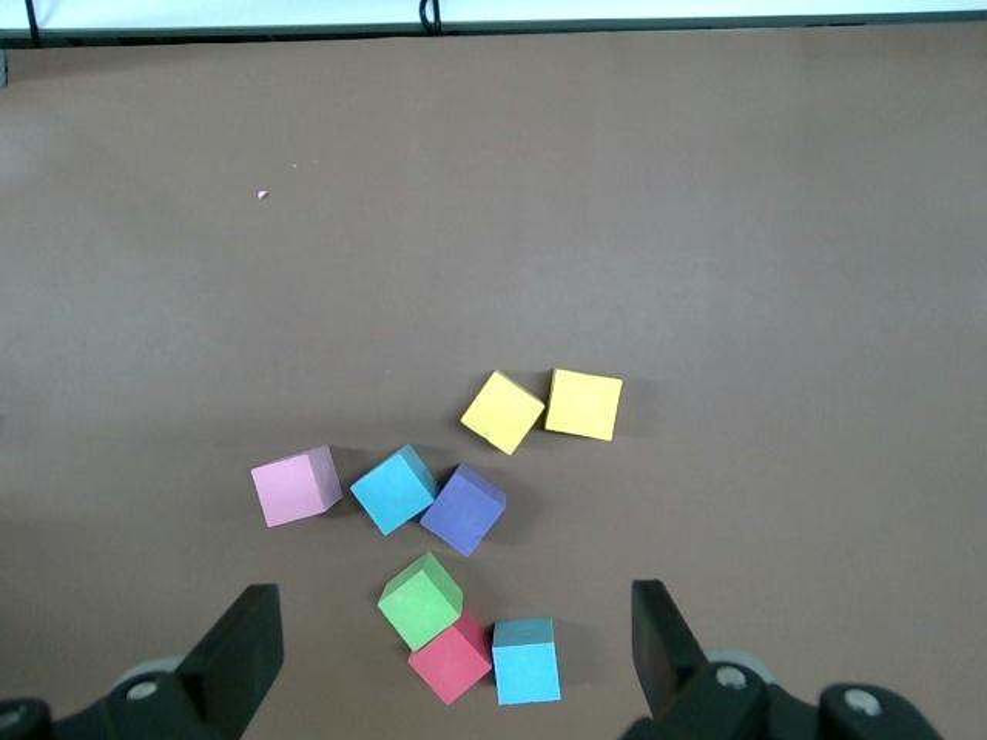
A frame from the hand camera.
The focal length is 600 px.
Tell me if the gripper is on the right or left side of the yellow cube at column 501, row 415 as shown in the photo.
left

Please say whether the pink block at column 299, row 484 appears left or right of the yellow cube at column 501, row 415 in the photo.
left

